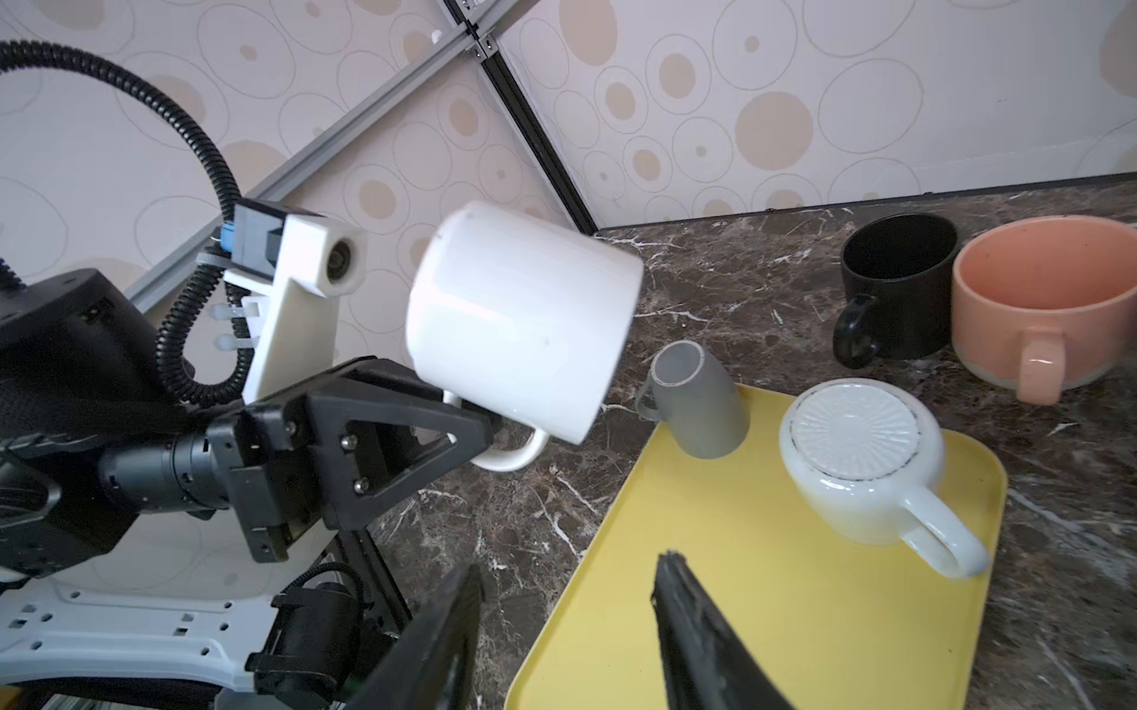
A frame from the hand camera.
[request] In the camera image, which way does the gripper travel when it goes straight from the black mug at x=898, y=255 over to the small grey mug at x=689, y=383: right or left?
[reply] Left.
[request] Rotate the picture 90 degrees clockwise: which edge, bottom or top, is the small white mug at x=858, y=437 now closer to?
[reply] Bottom.
[request] Cutting the print down the middle and keeping only the right piece, would you still have most of the yellow tray at x=858, y=629?
[reply] Yes.
